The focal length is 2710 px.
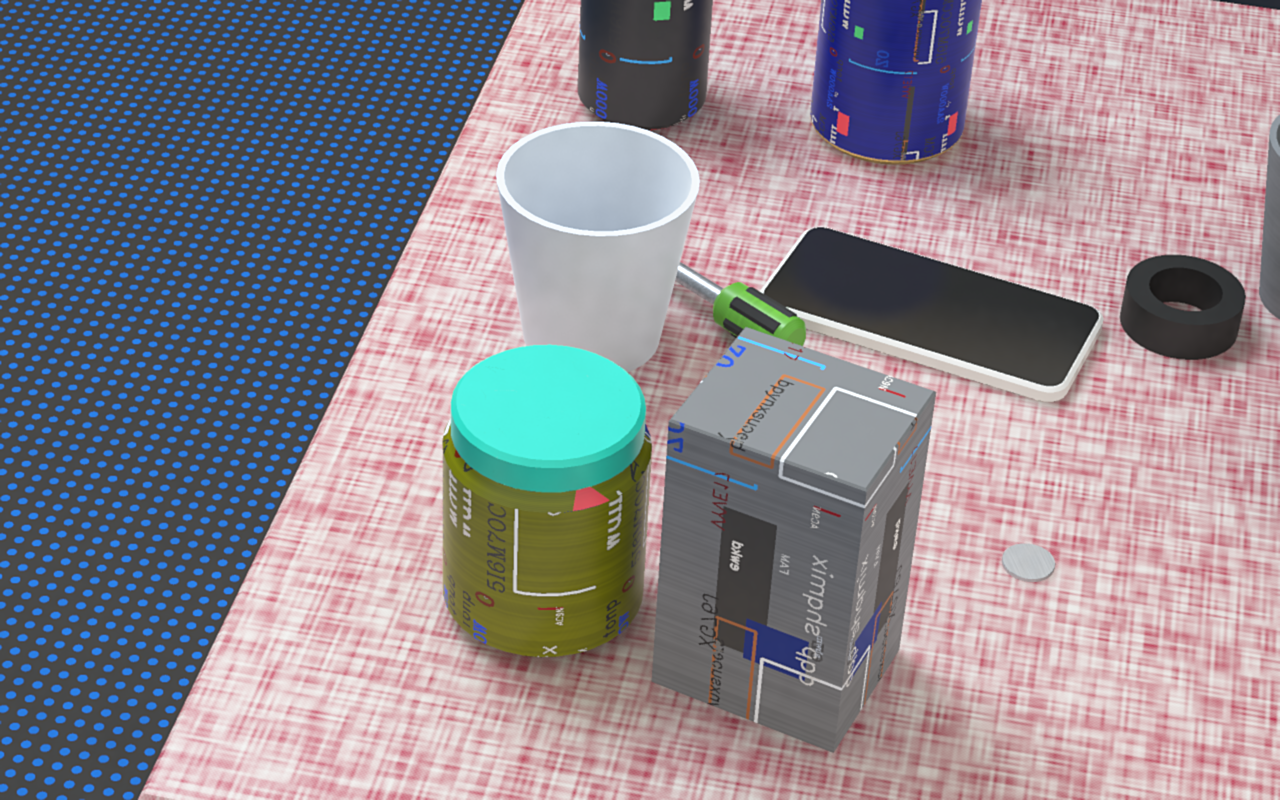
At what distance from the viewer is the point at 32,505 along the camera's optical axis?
2.102 m

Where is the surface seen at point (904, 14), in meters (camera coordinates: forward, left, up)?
(1.225, -0.119, 0.174)

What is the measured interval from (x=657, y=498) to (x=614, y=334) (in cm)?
8.0

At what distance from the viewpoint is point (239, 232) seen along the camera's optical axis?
7.865 ft

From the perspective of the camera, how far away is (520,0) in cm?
273.1

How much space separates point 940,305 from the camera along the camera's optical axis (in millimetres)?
1181

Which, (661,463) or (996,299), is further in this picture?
(996,299)

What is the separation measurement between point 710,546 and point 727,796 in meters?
0.090

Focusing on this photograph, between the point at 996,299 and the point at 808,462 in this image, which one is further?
the point at 996,299

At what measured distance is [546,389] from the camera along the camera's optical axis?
3.217ft

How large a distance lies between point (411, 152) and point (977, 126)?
1.259 metres

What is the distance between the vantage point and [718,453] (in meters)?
0.922

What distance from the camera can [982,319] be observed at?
3.851ft

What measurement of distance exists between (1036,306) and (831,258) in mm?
93

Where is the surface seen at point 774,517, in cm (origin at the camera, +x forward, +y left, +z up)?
(92.6, -4.6, -4.0)

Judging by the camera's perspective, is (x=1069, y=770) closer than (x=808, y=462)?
No

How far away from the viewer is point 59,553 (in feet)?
6.760
